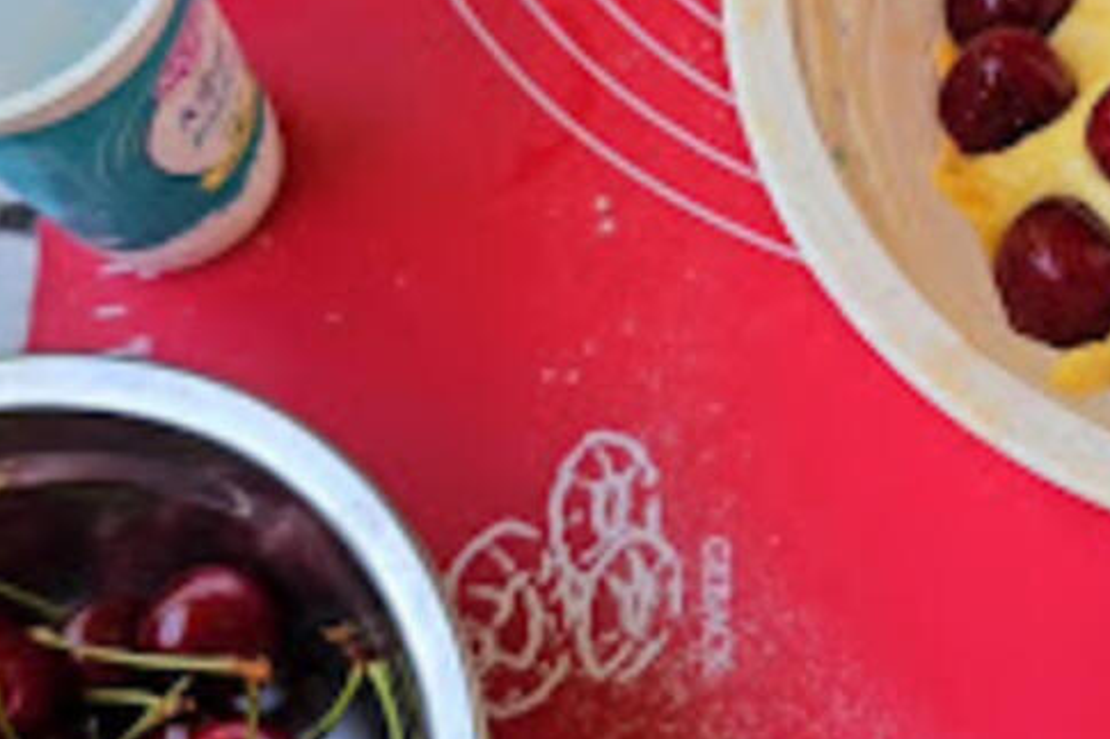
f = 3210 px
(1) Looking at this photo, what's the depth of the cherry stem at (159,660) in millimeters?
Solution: 526 mm.
